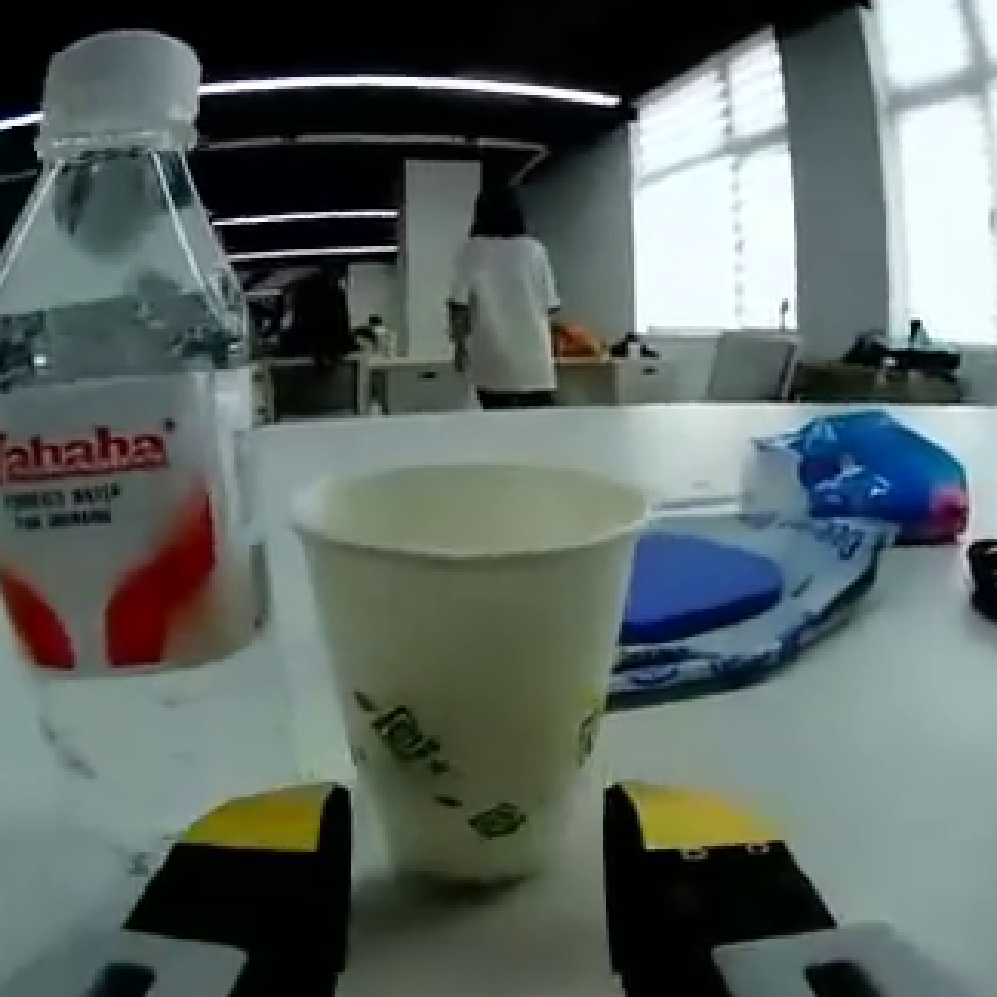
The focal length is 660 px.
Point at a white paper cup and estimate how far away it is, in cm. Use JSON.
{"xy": [466, 583], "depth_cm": 10.1}
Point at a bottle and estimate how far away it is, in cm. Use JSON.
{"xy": [112, 330], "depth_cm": 8.3}
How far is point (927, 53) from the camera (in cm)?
184.5
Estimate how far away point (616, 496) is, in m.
0.135
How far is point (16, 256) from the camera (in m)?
0.080
